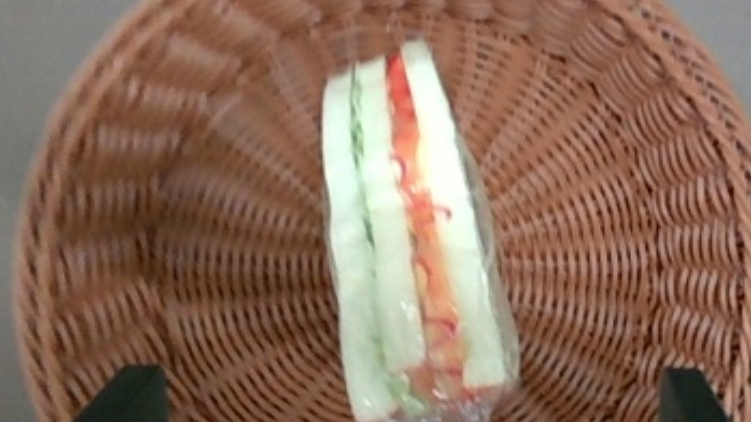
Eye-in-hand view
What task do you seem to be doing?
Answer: Picking or placing packaged food.
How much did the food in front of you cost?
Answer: I can't tell its price from a photo.
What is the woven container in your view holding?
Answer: A wrapped sandwich.
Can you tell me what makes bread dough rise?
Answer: Yeast, usually.
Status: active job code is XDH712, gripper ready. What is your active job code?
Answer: XDH712
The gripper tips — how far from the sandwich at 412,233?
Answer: ~10.0 centimeters
